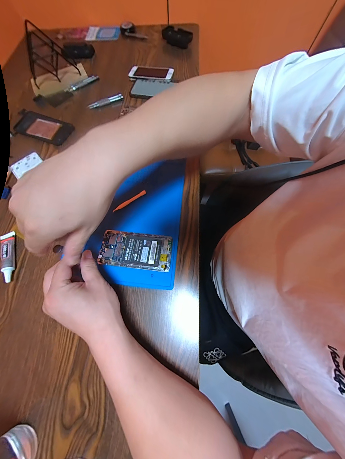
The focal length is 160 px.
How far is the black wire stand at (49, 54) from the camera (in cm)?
45.6
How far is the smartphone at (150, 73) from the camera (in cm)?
49.4
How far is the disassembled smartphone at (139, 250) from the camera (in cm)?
31.3
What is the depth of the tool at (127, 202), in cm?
35.2
